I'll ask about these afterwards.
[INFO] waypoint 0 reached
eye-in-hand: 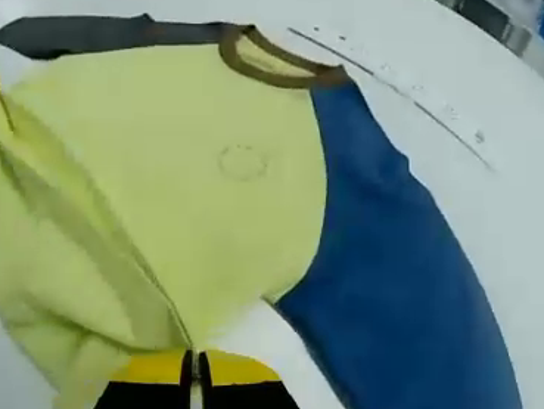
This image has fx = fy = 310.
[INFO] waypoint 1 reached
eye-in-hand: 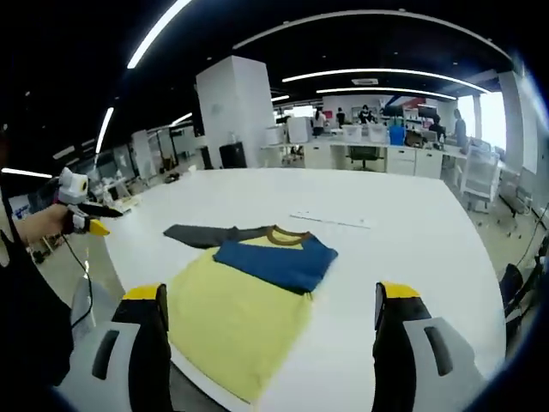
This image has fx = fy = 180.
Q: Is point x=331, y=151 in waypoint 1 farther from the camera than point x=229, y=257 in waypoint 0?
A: Yes
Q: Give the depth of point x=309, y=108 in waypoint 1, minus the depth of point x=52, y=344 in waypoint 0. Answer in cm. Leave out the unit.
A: 447.5
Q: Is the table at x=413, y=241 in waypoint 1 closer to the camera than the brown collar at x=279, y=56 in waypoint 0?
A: No
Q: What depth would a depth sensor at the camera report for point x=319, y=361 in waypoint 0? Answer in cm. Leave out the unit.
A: 14.8
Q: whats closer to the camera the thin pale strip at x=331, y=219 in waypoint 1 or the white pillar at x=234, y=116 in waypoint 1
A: thin pale strip
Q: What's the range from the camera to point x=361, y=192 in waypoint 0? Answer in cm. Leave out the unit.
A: 20.8
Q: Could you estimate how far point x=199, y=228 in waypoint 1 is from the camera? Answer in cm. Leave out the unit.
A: 66.2
